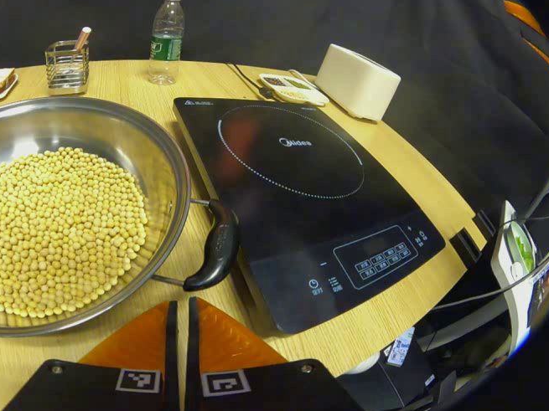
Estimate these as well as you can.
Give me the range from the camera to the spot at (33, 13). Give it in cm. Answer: ~28.9 cm
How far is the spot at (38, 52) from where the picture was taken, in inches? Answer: ~15.4 in
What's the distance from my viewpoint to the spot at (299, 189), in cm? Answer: ~26.4 cm
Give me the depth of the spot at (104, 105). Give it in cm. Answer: ~21.4 cm
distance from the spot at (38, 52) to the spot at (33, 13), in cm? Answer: ~14.1 cm
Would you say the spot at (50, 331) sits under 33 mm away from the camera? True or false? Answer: false
